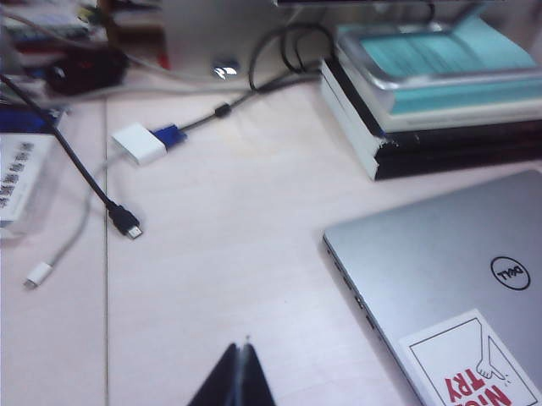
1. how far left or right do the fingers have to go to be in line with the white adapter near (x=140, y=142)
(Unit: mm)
Left: 166 millimeters.
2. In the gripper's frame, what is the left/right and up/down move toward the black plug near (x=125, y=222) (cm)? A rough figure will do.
Left: 15 centimeters / down: 13 centimeters.
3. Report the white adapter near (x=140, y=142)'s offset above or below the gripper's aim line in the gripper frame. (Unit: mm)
Down: 86 millimeters.
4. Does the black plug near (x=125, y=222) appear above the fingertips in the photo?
Yes.
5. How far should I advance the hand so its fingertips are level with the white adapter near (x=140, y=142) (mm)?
Roughly 390 millimeters.
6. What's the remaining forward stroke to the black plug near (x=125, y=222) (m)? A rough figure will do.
Roughly 0.27 meters.
